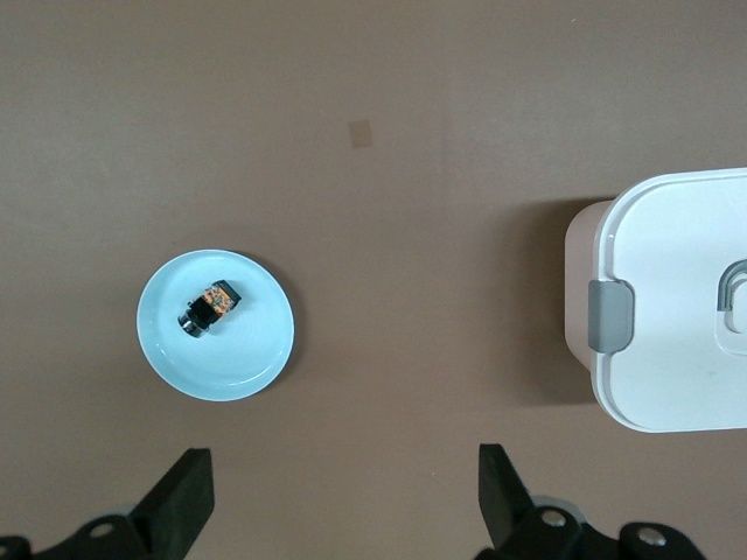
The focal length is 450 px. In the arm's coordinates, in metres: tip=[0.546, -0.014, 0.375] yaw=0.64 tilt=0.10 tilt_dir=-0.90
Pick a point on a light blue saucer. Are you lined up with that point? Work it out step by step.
Light blue saucer: at (227, 364)
Going straight down, the gripper lands at: (367, 278)
Gap right in the image ≈ -0.176 m
Gap up in the image ≈ -0.104 m
Image right, in the arm's axes = (cos(yaw), sin(yaw)) = (cos(0.64), sin(0.64)) = (0.802, 0.597)
Image up, in the arm's axes = (-sin(yaw), cos(yaw)) = (-0.597, 0.802)
Move = gap right · image right + gap up · image up = -0.176 · (0.802, 0.597) + (-0.104) · (-0.597, 0.802) = (-0.079, -0.188) m
Target = tip + move = (0.546, -0.014) + (-0.079, -0.188) = (0.467, -0.202) m
Distance to move = √((-0.079)² + (-0.188)²) = 0.204 m
Lined up (within 0.02 m)? 0.204 ≥ 0.02, so no
